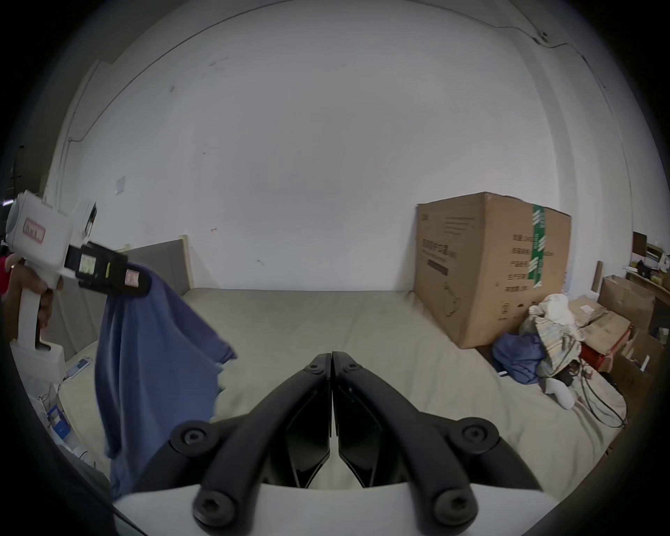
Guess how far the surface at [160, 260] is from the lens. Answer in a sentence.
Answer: The distance from the camera to the surface at [160, 260] is 895 millimeters.
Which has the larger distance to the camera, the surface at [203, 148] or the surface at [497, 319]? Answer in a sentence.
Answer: Of the surface at [203, 148] and the surface at [497, 319], the one with the larger depth is the surface at [203, 148].
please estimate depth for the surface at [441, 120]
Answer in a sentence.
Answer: The camera sees the surface at [441, 120] at a depth of 866 millimeters.
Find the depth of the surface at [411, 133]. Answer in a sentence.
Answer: The distance between the lens and the surface at [411, 133] is 916 millimeters.
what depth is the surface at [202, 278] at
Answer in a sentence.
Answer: From where the picture was taken, the surface at [202, 278] is about 1214 millimeters away.
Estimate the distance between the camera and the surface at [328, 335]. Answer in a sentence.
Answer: The distance between the lens and the surface at [328, 335] is 680 millimeters.
